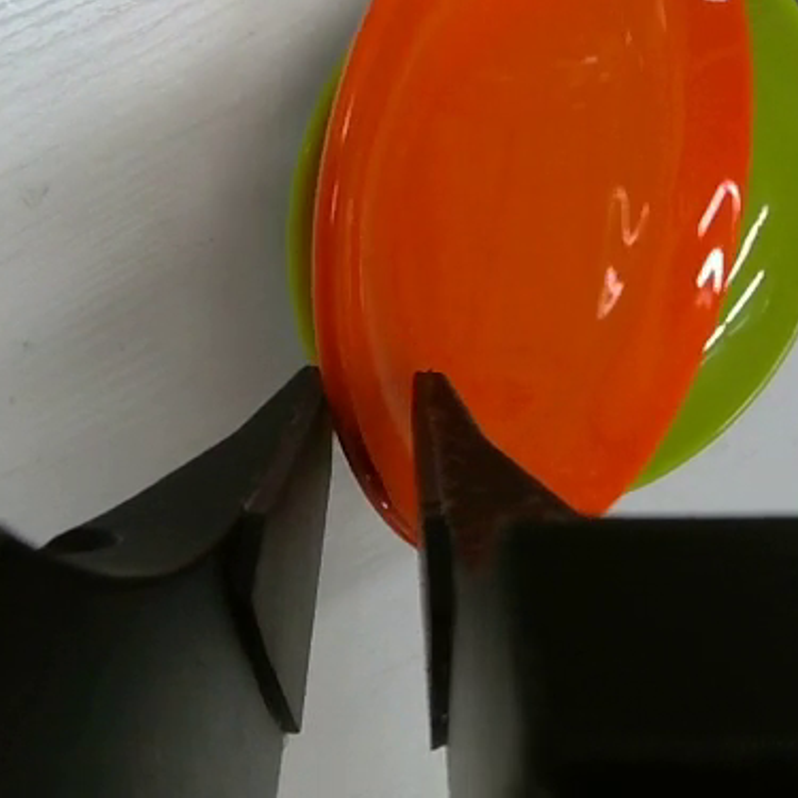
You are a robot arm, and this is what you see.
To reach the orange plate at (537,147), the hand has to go right.
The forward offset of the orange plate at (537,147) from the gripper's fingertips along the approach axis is 6 cm.
